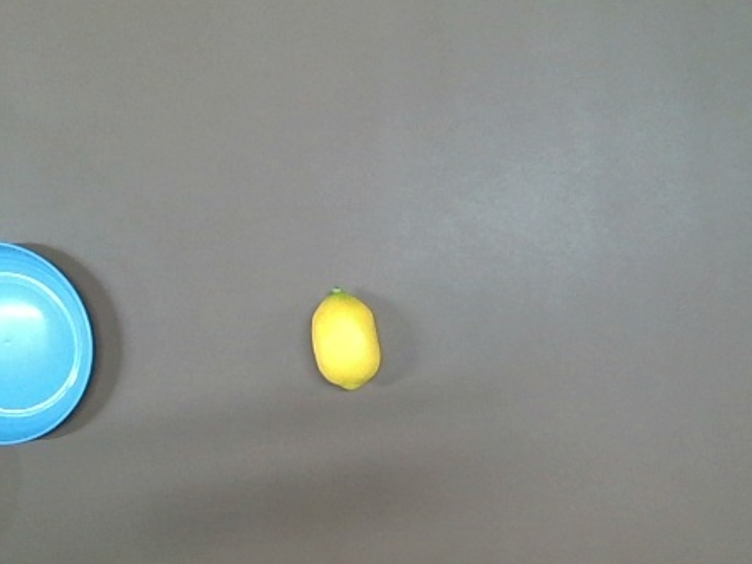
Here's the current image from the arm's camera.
Can you estimate how wide the lemon actually is in cm? approx. 5.8 centimetres
The lemon — real length in cm? approx. 9.1 centimetres
Guess how far the lemon is from the lens. In cm, please. approx. 56.8 centimetres
